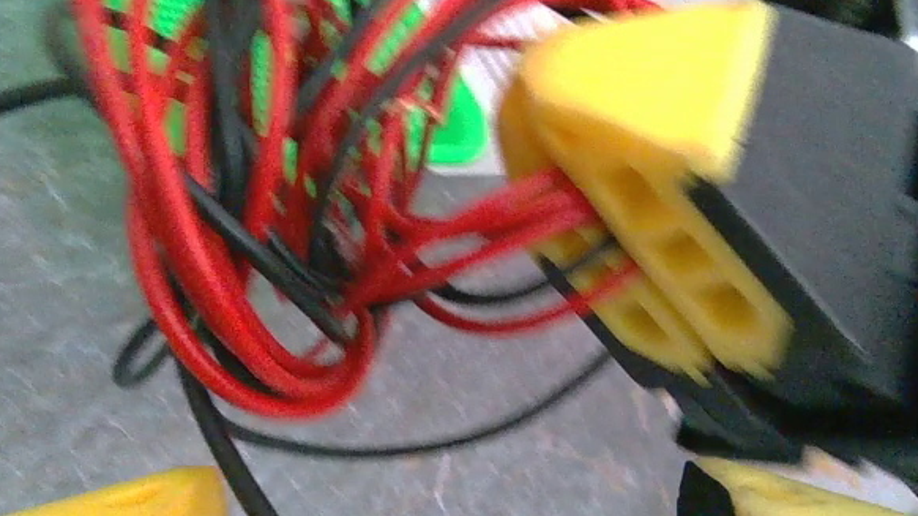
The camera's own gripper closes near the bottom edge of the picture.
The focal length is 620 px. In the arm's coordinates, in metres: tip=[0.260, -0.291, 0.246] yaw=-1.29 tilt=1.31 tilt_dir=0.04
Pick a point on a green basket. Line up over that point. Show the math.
Green basket: pixel (461, 138)
Spot straight below the gripper: below the image
Gap right in the image ≈ 0.122 m
Gap up in the image ≈ 0.352 m
Image right, in the arm's axes = (cos(yaw), sin(yaw)) = (cos(-1.29), sin(-1.29)) = (0.277, -0.961)
Image up, in the arm's axes = (-sin(yaw), cos(yaw)) = (0.961, 0.277)
Move = gap right × image right + gap up × image up = 0.122 × (0.277, -0.961) + 0.352 × (0.961, 0.277) = (0.372, -0.020) m
New position = tip + move = (0.260, -0.291) + (0.372, -0.020) = (0.632, -0.311) m
Length of the move = √(0.372² + (-0.020)²) = 0.373 m
Lined up already (within 0.02 m)? 0.373 ≥ 0.02, so no
